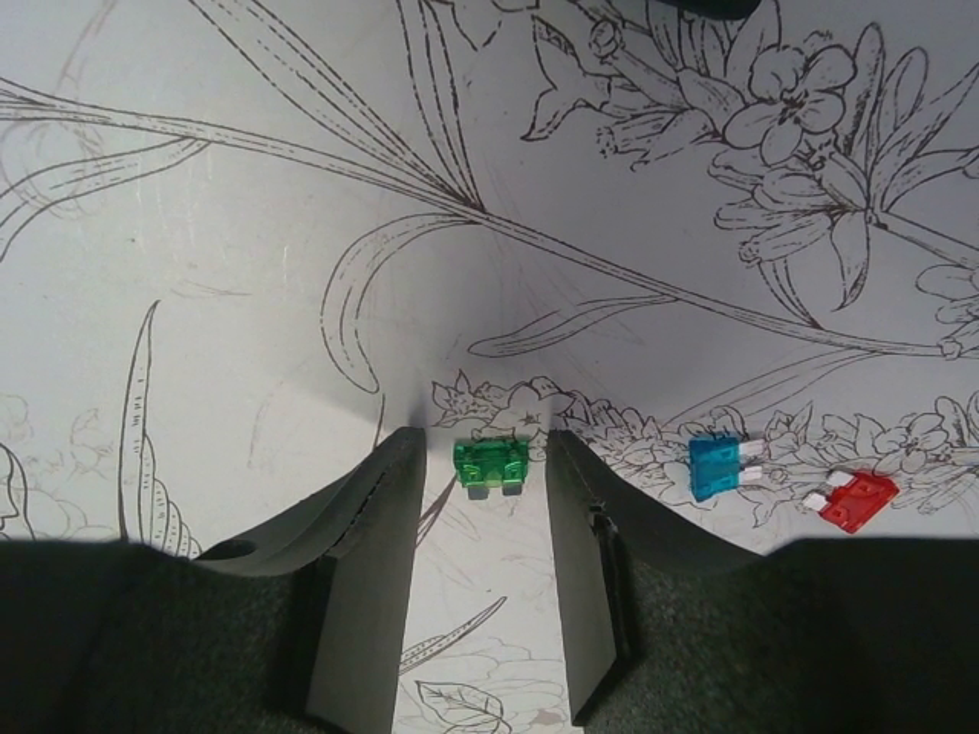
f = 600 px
How wide do my fingers need to spread to hold the red fuse located at (857,502)? Answer in centimeters.
=> 1.9 centimeters.
Before I do anything, I need to know how wide the green fuse located at (491,464) is. Answer in centimeters.
=> 1.8 centimeters.
How far apart are the blue fuse located at (713,465) and the red fuse located at (857,502) in real space, point to point? Answer in centimeters.
=> 4.6 centimeters.
